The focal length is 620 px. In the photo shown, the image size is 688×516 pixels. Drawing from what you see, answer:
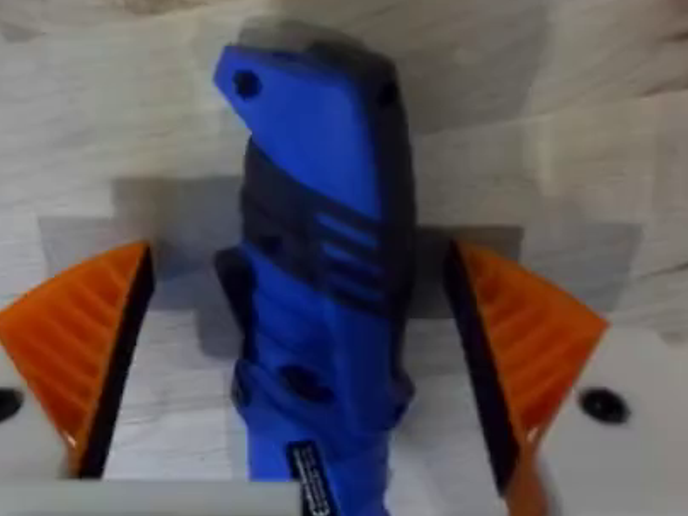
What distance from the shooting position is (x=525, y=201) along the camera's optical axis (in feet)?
0.650

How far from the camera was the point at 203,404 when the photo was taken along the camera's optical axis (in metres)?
0.228

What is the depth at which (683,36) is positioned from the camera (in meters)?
0.178

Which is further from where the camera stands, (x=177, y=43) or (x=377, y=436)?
(x=377, y=436)

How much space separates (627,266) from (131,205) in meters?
0.161

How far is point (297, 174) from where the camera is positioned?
150 millimetres

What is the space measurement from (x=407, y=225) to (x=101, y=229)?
96 mm

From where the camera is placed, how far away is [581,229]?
205 millimetres

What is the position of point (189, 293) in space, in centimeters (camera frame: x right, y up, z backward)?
(-5.2, -1.2, -20.5)

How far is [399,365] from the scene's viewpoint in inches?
7.43

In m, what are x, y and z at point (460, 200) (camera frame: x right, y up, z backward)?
(0.036, 0.018, -0.196)

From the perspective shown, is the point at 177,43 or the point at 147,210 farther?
the point at 147,210

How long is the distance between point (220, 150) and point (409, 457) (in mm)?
142

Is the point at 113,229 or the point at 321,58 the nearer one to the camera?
the point at 321,58

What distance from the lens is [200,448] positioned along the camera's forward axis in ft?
0.782

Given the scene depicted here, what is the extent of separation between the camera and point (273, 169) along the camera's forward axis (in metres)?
0.152

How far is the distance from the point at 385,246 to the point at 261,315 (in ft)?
0.130

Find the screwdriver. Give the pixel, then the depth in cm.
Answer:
[312, 275], 16.1 cm
